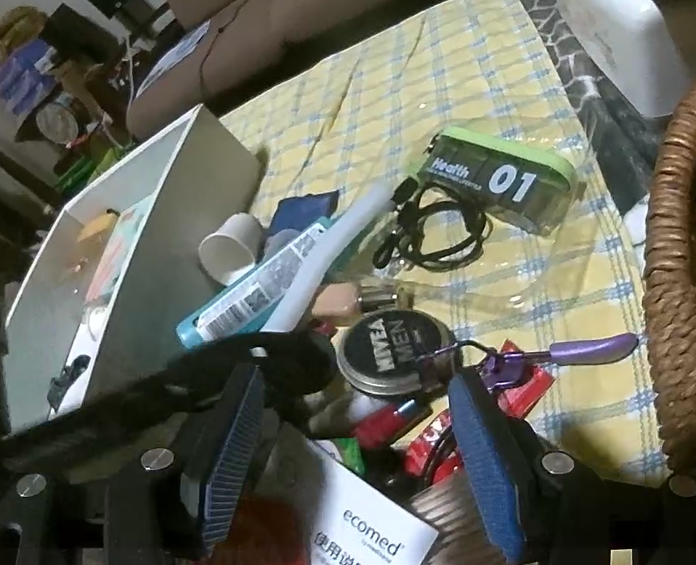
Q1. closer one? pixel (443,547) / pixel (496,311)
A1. Pixel (443,547), it seems.

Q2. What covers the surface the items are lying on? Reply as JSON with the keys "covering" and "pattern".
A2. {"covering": "tablecloth", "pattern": "checked"}

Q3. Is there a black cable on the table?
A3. Yes, a coiled one.

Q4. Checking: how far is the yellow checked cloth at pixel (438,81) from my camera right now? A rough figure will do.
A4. It's 15 inches away.

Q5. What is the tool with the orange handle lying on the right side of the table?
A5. The handle there is purple, not orange, and the tool looks like an eyelash curler.

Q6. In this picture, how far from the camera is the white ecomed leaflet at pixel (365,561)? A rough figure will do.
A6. Close to 7 inches.

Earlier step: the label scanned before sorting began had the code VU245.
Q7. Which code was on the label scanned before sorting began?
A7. VU245

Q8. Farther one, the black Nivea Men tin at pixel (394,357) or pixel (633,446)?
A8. The black Nivea Men tin at pixel (394,357) is farther.

